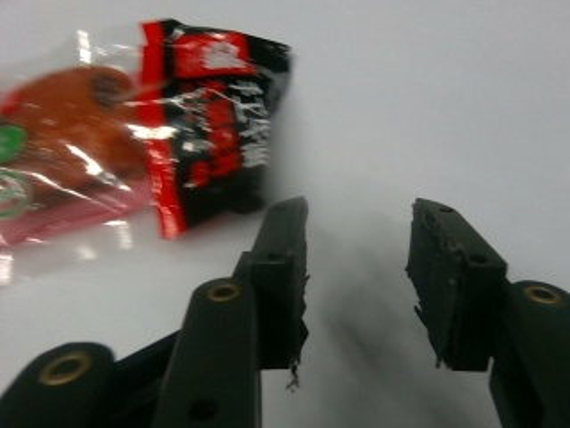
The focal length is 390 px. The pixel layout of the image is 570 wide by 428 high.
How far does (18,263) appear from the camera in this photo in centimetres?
14.9

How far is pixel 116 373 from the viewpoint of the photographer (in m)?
0.06

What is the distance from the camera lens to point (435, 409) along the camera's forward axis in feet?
0.35

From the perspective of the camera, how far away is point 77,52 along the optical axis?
21.3 cm

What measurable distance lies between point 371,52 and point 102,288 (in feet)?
0.52

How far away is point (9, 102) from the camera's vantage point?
159 millimetres

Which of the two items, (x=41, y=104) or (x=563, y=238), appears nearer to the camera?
(x=563, y=238)

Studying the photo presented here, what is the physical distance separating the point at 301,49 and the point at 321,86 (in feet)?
0.10

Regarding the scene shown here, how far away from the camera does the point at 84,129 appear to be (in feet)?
0.49

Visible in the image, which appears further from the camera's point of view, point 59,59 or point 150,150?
point 59,59

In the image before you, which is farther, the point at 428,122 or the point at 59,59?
the point at 59,59

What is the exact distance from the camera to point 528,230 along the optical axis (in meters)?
0.13

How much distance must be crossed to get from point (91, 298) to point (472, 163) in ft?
0.49

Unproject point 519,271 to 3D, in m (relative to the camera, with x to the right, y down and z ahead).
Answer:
(0.080, 0.020, 0.124)

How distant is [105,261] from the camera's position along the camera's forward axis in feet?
0.48

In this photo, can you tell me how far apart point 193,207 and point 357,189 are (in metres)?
0.06

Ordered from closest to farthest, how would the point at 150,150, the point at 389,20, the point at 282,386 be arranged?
the point at 282,386
the point at 150,150
the point at 389,20

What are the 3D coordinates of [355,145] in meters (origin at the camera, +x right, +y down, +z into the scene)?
(0.030, -0.029, 0.159)

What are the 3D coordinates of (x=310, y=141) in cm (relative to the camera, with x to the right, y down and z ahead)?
(1.1, -3.0, 16.3)

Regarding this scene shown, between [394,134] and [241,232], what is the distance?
0.248 feet

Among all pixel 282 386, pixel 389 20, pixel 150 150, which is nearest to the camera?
pixel 282 386

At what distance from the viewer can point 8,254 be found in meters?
0.15

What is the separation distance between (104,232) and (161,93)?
0.06m
